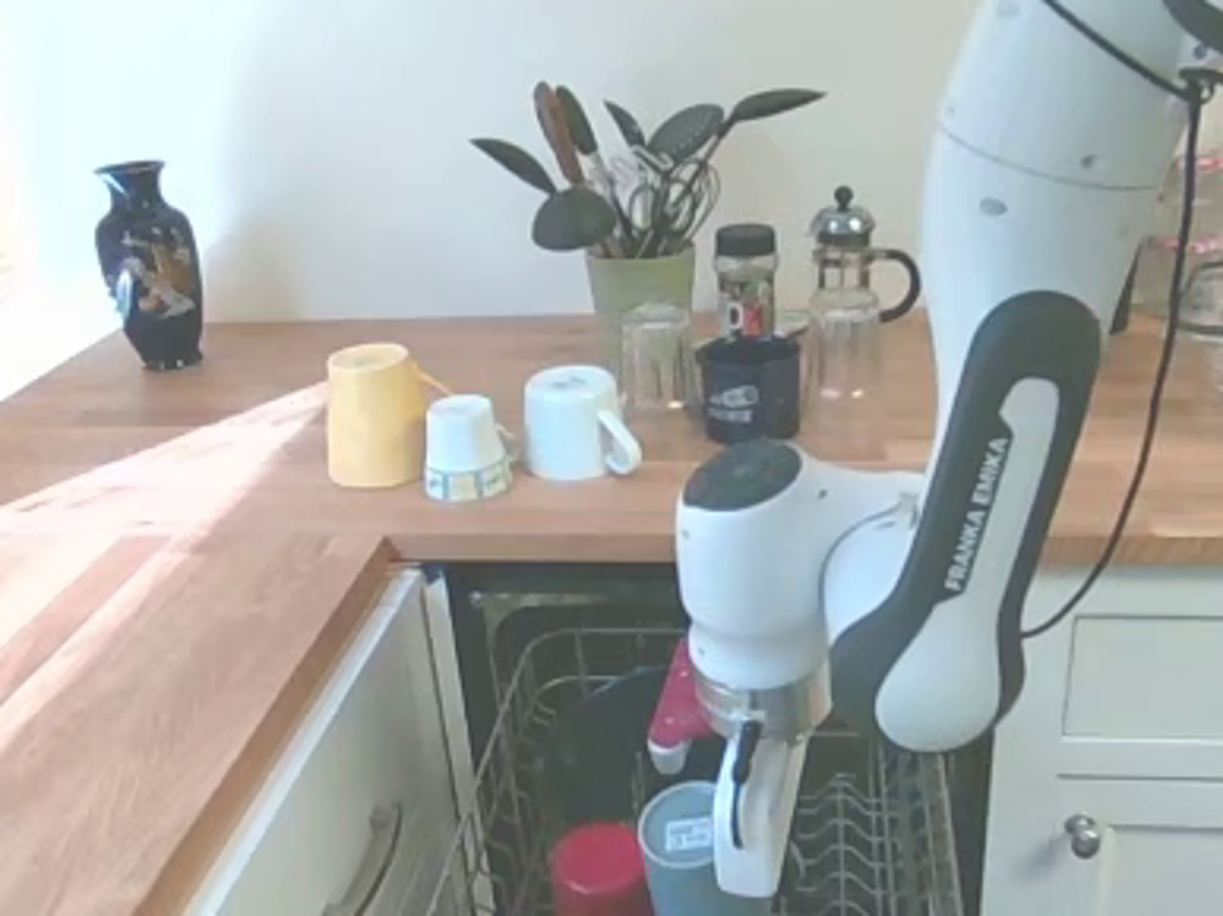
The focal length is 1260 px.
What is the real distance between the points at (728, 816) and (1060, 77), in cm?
44.2
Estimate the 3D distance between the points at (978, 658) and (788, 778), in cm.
21.2
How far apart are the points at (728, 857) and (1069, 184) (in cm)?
42.9
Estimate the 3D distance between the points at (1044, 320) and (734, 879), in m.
0.388
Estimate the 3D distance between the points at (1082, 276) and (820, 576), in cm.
23.5
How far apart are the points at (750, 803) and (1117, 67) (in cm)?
44.1
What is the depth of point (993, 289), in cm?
58.0
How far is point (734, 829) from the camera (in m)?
0.735
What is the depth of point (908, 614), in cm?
62.6
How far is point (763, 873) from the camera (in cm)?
75.2
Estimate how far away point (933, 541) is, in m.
0.610
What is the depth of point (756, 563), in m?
0.705
